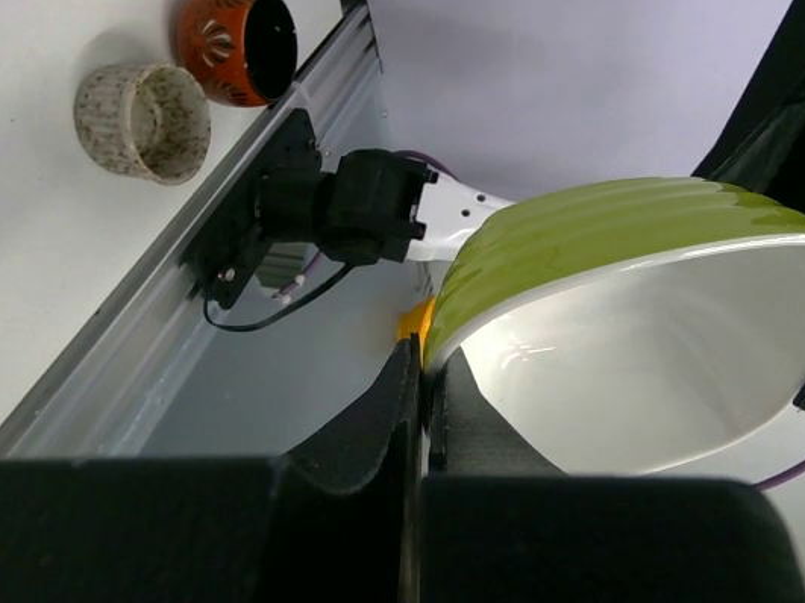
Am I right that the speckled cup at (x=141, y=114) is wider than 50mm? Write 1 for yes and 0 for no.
1
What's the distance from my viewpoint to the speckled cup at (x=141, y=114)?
Around 0.375m.
